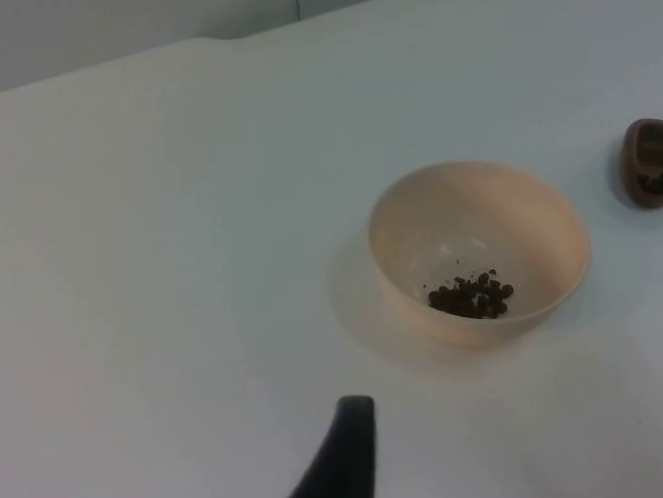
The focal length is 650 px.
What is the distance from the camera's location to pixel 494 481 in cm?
39.1

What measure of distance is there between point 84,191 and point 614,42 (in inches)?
21.86

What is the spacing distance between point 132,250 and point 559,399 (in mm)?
337

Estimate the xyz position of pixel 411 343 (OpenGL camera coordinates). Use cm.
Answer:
(5.6, -6.6, -45.7)

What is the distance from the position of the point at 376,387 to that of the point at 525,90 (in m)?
0.364

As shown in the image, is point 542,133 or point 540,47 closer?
point 542,133

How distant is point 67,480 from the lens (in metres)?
0.398

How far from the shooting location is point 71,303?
0.489 metres

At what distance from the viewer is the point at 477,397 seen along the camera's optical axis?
16.86 inches

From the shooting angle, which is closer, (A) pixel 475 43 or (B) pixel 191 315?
(B) pixel 191 315

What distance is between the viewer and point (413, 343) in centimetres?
45.7

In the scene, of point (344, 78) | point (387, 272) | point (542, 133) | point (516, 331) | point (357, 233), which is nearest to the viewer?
point (516, 331)

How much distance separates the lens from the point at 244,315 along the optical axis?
1.565 feet

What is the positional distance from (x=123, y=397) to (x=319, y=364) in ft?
0.431

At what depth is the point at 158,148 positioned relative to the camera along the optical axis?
60.8 cm

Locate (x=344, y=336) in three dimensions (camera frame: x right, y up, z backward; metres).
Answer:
(0.009, -0.062, -0.462)

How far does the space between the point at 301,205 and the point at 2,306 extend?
0.787ft

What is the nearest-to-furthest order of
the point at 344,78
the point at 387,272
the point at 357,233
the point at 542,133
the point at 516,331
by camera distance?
the point at 516,331
the point at 387,272
the point at 357,233
the point at 542,133
the point at 344,78

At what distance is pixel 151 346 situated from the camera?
1.515 ft

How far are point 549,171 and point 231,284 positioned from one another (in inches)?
11.46

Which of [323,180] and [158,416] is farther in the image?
[323,180]

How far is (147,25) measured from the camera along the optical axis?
70.1 cm

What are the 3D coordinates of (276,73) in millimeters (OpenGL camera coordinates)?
(-57, 181, -683)
